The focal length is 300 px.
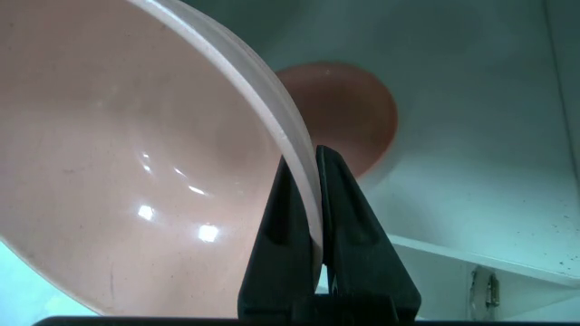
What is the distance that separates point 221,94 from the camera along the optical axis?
13.0 centimetres

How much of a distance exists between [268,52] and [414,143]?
260 mm

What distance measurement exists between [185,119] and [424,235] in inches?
8.43

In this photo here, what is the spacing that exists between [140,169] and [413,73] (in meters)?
0.332

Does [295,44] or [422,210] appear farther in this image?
[295,44]

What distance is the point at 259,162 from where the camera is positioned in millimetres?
137

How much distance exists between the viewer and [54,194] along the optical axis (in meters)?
0.144

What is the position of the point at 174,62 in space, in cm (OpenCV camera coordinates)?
(-4.8, -4.3, 12.4)

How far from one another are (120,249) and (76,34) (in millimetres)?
103

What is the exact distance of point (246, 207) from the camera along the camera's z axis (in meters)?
0.148

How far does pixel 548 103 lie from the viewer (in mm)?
298

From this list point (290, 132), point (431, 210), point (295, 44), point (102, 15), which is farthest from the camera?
point (295, 44)

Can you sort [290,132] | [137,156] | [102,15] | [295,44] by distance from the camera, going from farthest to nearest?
[295,44] > [137,156] > [102,15] > [290,132]

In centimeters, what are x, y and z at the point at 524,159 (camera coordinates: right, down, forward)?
(22.0, -0.3, 27.3)

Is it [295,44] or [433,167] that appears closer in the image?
[433,167]

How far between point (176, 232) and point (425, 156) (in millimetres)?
244

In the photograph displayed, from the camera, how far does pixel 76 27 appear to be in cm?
11.4

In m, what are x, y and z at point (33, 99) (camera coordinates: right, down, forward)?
(-0.113, -0.028, 0.129)

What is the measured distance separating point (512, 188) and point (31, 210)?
1.126ft

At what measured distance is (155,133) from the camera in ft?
0.499

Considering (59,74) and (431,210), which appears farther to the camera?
(431,210)

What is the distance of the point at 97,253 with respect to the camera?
15.0 cm

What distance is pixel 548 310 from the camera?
0.238 meters
